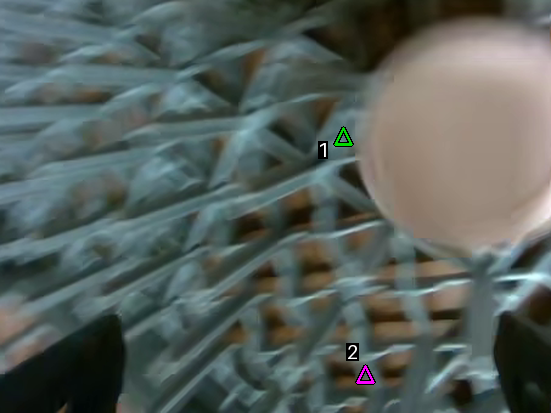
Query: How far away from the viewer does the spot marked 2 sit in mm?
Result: 236 millimetres
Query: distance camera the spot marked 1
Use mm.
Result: 199 millimetres
